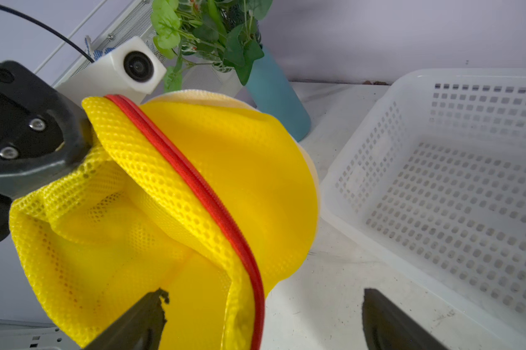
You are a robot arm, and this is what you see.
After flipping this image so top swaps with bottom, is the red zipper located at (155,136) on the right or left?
left
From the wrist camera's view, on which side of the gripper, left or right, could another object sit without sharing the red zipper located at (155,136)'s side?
right
